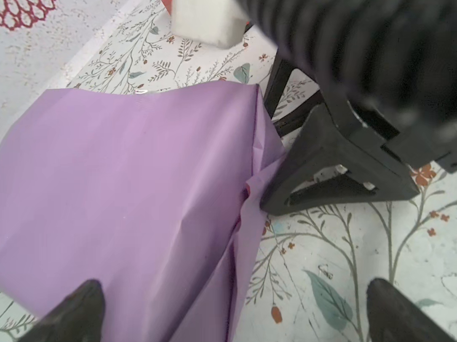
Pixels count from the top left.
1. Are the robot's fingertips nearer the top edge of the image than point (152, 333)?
Yes.
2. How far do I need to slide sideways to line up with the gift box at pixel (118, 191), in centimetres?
Left by 6.5 centimetres.
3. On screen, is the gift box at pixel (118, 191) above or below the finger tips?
Above.
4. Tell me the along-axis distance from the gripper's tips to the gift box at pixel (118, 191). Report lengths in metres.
~0.067 metres.
